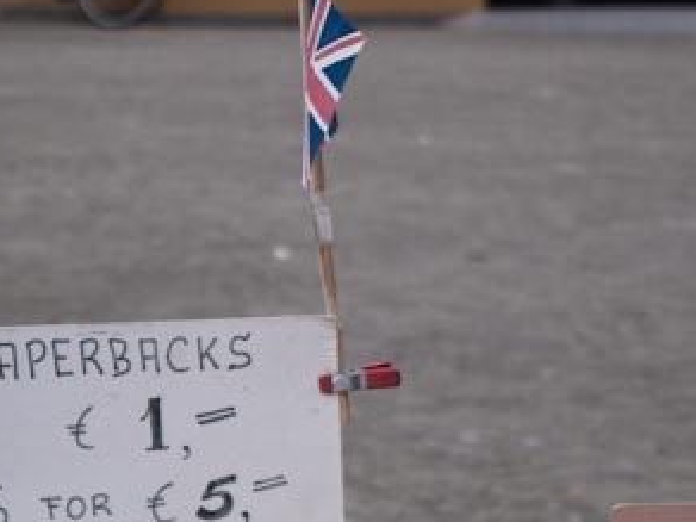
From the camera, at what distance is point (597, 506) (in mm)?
6061

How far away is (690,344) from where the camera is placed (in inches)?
300

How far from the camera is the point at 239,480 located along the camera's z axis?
9.42 feet

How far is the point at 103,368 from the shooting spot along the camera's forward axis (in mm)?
2856

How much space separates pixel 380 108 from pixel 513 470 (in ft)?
21.9

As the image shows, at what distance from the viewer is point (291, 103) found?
1320cm

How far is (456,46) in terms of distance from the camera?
16954mm

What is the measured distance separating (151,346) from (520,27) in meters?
16.0

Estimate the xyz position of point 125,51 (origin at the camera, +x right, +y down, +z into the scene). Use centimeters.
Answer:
(-137, -128, 1630)

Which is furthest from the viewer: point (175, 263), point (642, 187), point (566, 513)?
point (642, 187)

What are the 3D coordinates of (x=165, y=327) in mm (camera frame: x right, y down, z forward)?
(-196, 72, 2857)

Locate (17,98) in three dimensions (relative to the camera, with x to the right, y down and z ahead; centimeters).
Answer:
(-163, -80, 1309)

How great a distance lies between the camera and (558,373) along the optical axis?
23.9 ft

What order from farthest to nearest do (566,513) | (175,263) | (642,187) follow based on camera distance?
(642,187)
(175,263)
(566,513)

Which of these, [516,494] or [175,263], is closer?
[516,494]

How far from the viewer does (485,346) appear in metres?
7.60

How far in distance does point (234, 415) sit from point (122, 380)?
0.13 metres

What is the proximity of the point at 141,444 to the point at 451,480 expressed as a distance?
3.46 meters

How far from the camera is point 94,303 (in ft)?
26.4

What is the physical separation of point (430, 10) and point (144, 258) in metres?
10.6

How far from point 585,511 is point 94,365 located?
10.9ft

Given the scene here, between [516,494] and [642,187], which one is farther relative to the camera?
[642,187]
